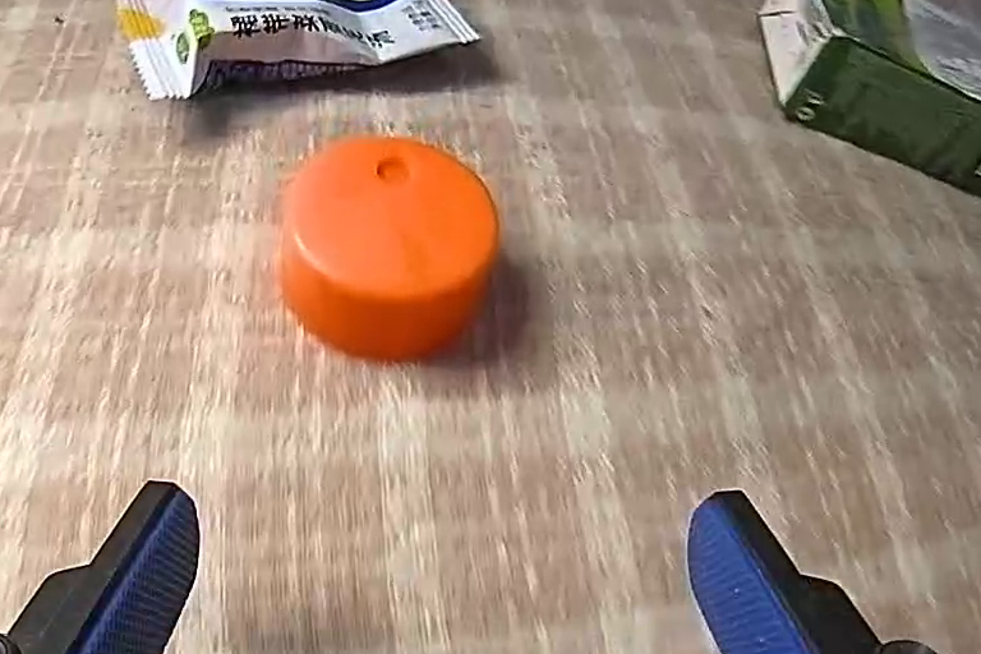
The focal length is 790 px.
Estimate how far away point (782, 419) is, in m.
0.178
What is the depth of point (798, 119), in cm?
25.3
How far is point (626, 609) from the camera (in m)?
0.145
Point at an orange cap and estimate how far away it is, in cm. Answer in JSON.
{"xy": [387, 262], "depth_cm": 15.7}
